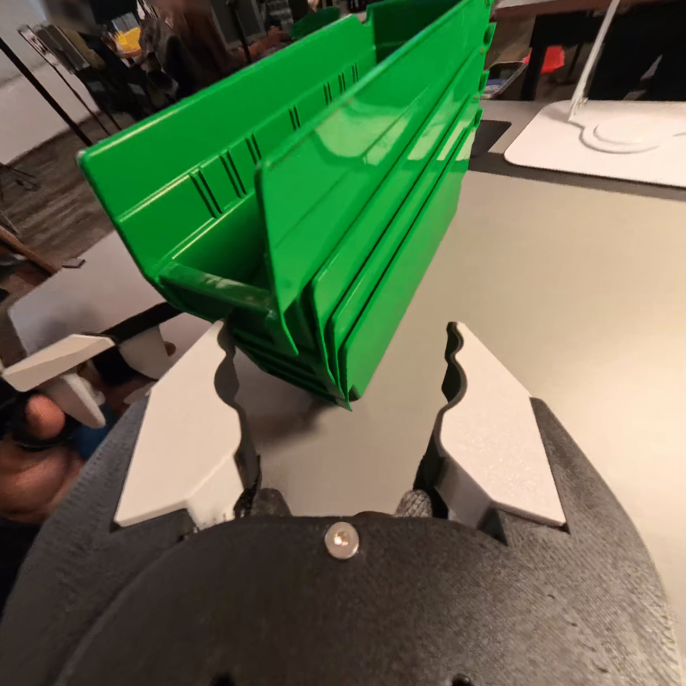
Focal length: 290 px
**Question:** Camera-to-pixel (486, 452) range?
(A) 6 inches (B) 4 inches (C) 8 inches (D) 3 inches
**Answer:** (D)

**Question:** Camera-to-pixel (133, 88) range?
(A) 175 inches (B) 463 inches (C) 284 inches (D) 107 inches
**Answer:** (D)

**Question:** Camera-to-pixel (141, 425) range?
(A) 3 inches (B) 5 inches
**Answer:** (A)

**Question:** Camera-to-pixel (73, 124) range?
(A) 94 inches (B) 132 inches
**Answer:** (A)

**Question:** Camera-to-pixel (654, 316) range?
(A) 9 inches (B) 13 inches
**Answer:** (A)

**Question:** Camera-to-pixel (652, 187) range?
(A) 12 inches (B) 17 inches (C) 35 inches (D) 24 inches
**Answer:** (A)

**Question:** How long would a straight line from pixel (324, 659) to pixel (73, 124) be?
(A) 146 inches (B) 78 inches
**Answer:** (A)

**Question:** Please give distance of pixel (486, 452) from pixel (654, 316).
(A) 11 inches (B) 6 inches
**Answer:** (A)

